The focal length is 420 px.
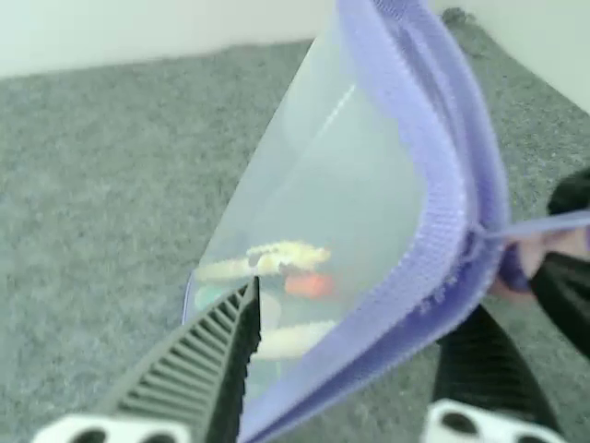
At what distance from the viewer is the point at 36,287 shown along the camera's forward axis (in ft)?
0.928

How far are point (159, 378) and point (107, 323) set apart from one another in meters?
0.212

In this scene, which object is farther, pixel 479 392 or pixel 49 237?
pixel 49 237

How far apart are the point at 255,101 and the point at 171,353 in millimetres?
357

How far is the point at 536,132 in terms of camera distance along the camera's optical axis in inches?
16.77

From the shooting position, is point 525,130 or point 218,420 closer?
point 218,420

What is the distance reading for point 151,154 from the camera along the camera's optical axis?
366mm

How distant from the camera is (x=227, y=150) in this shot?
384 millimetres

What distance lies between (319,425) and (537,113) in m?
0.392

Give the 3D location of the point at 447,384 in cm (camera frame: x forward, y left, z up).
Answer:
(8.4, -3.2, -3.3)

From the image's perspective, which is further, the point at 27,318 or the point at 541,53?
the point at 541,53

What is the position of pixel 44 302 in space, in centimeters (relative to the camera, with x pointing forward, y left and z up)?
(27.8, 16.0, -5.6)

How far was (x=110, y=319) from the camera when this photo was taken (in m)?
0.278

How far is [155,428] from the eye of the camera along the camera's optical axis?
0.072 meters

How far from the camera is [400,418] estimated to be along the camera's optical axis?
261 millimetres

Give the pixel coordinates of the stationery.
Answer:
[287,271]

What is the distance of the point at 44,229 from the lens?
31.1cm

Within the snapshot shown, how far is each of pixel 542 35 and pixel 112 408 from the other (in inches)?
23.04
